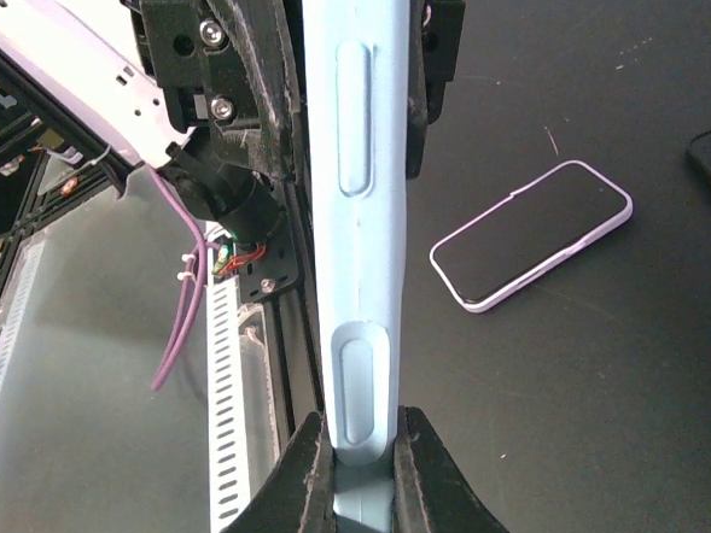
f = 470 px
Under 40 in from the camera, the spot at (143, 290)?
yes
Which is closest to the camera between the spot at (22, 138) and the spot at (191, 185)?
Should be the spot at (191, 185).
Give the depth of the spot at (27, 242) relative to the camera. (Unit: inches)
It's roughly 32.4 in from the lens.
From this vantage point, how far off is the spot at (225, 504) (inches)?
Around 14.9 in.
